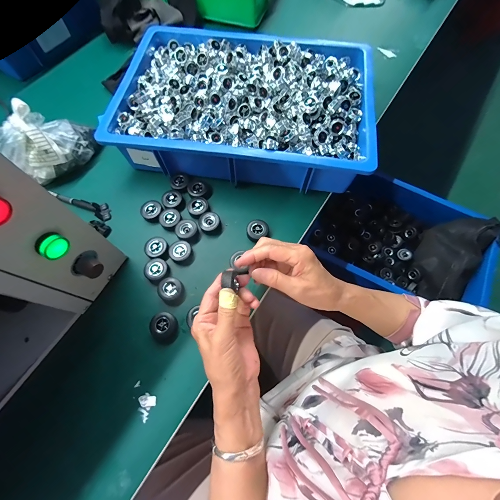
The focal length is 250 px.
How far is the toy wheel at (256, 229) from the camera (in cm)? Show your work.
Endpoints: (246, 231), (269, 231)
Real size ~ 4.0 cm
Size in pixels = 269 - 246 = 23 px
Depth = focal length * real size / size in pixels = 250 * 4.0 / 23 = 43.5 cm
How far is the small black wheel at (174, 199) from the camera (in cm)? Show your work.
Endpoints: (161, 201), (184, 201)
Real size ~ 4.3 cm
Size in pixels = 184 - 161 = 23 px
Depth = focal length * real size / size in pixels = 250 * 4.3 / 23 = 46.7 cm
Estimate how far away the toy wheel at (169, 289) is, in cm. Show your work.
Endpoints: (171, 277), (171, 305)
Real size ~ 4.4 cm
Size in pixels = 305 - 277 = 28 px
Depth = focal length * real size / size in pixels = 250 * 4.4 / 28 = 39.3 cm
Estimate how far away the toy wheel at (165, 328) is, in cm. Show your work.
Endpoints: (164, 312), (164, 344)
Real size ~ 4.9 cm
Size in pixels = 344 - 312 = 32 px
Depth = focal length * real size / size in pixels = 250 * 4.9 / 32 = 38.3 cm
